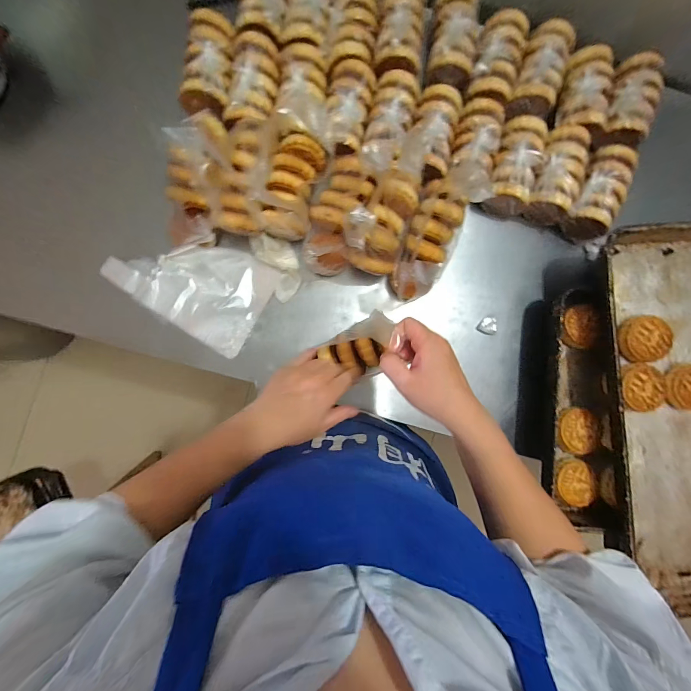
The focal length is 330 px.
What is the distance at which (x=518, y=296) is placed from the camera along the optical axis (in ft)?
2.10

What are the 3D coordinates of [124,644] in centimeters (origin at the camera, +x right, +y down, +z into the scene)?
(-11.0, 14.9, 16.6)

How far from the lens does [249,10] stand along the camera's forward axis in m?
0.56

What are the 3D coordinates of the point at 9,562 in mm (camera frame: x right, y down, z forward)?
(-252, 163, 250)

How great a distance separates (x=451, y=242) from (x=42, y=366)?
163.4 cm

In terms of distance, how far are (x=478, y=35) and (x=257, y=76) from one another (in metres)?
0.39

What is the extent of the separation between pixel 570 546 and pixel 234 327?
21.85 inches

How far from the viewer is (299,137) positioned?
1.811ft

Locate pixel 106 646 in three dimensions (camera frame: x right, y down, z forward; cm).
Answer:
(-11.9, 14.9, 16.6)

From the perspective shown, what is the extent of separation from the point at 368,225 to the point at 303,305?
209 mm

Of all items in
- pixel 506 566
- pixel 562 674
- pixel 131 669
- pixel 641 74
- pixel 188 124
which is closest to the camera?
pixel 131 669

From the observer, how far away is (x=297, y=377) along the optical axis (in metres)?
0.40

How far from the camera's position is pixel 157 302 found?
0.59 m

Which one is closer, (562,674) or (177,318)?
(562,674)

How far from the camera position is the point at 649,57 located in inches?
23.14

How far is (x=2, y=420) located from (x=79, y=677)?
175.4 cm

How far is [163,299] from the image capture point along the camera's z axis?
597 millimetres

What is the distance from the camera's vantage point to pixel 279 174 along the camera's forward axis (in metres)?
0.55

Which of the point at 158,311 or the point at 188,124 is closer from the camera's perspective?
the point at 188,124

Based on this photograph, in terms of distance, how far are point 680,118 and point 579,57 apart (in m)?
0.36

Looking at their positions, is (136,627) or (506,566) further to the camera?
(506,566)

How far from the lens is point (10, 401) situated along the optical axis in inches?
53.52

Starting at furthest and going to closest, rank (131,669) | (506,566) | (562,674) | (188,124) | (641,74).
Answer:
(641,74)
(188,124)
(506,566)
(562,674)
(131,669)
